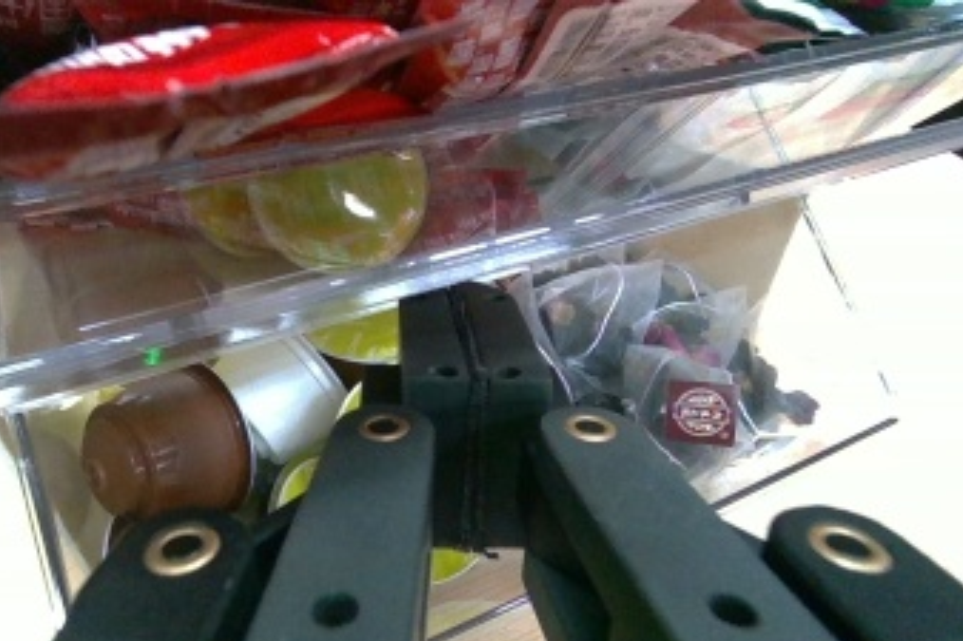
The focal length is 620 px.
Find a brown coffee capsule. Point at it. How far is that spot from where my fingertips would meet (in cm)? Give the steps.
Where the fingertips would meet: at (465, 353), depth ≈ 11.2 cm
Brown coffee capsule: at (166, 445), depth ≈ 17.1 cm
Ahead = object depth − fingertip depth = 17.1 − 11.2 = 5.9 cm
Right of the fingertips ≈ -7.7 cm
Down from the fingertips ≈ 2.7 cm
Total distance = √(ahead² + right² + down²) = √(5.9² + (-7.7)² + 2.7²) = 10.1 cm
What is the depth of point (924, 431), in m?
0.304
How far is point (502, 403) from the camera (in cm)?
8.6
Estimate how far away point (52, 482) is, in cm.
15.6
